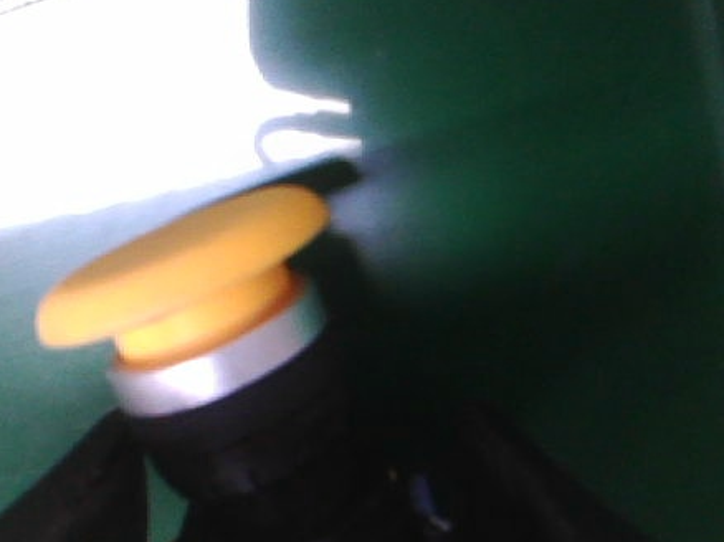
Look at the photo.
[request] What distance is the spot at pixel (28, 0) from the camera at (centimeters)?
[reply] About 12.5 cm
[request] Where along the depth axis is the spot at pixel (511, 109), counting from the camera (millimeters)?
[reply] About 126 mm
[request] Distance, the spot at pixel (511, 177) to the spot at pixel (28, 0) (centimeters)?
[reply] About 8.1 cm
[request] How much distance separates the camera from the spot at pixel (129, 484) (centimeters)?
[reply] About 10.3 cm
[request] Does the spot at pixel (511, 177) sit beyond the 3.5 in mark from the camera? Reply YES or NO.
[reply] YES
